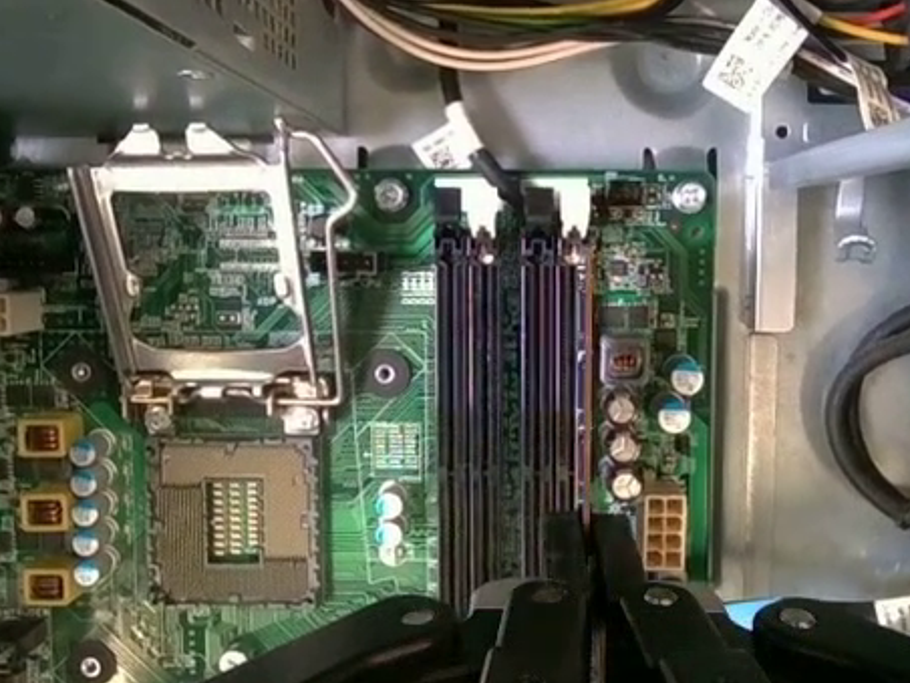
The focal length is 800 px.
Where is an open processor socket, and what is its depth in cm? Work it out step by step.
Location: (232, 518)
Opposite edges: (158, 521), (317, 521)
Span in pixels = 317 - 158 = 159 px
Actual span ≈ 4.0 cm
Depth = focal length * actual span / span in pixels = 800 * 4.0 / 159 = 20.1 cm
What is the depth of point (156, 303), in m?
0.19
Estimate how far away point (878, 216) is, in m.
0.21
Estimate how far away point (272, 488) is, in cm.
19.4
